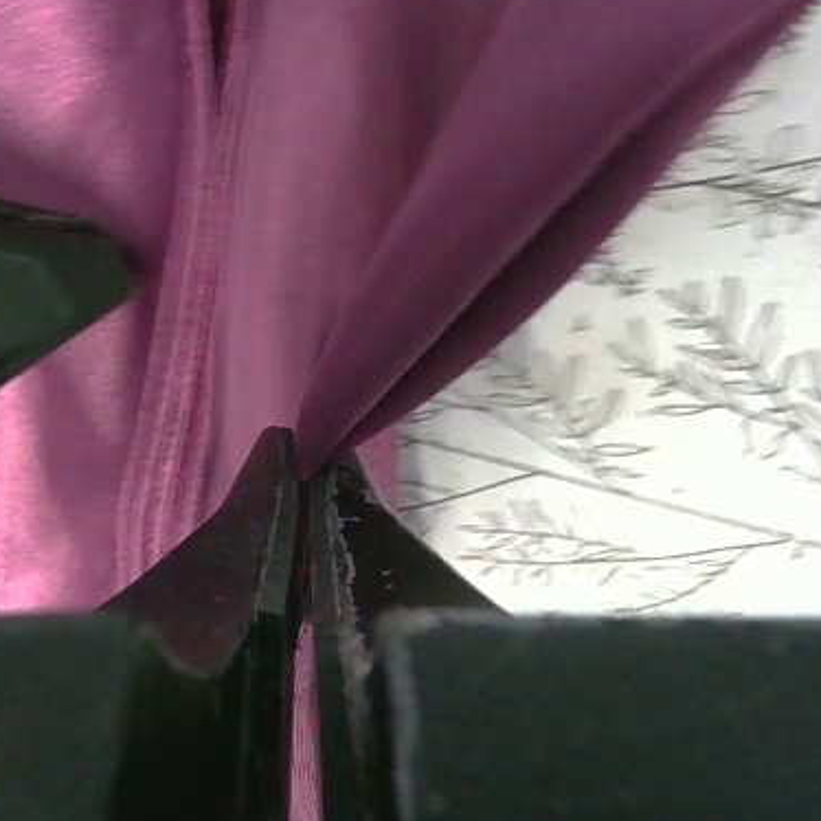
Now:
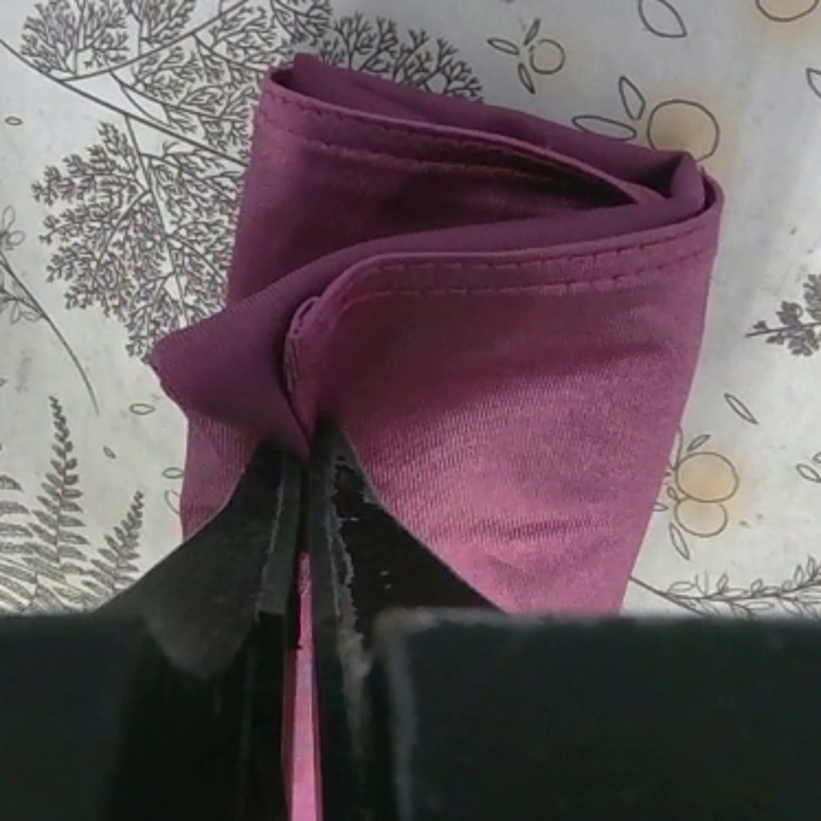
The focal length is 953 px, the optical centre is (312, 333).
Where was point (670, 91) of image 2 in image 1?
out of view
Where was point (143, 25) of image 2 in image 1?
out of view
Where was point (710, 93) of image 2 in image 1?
out of view
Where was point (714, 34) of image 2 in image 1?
out of view
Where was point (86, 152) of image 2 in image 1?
out of view
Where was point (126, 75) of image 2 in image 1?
out of view
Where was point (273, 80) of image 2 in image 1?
out of view
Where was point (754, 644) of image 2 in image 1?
on the gripper
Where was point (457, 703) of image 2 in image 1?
on the gripper
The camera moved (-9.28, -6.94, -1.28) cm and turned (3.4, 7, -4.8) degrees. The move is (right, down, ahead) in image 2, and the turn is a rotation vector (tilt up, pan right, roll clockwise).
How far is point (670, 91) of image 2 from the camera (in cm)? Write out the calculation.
Same point in image 1: out of view, so can't triangulate
Depth ~ 14.8 cm
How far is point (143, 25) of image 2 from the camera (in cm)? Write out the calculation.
Same point in image 1: out of view, so can't triangulate
Depth ~ 17.6 cm
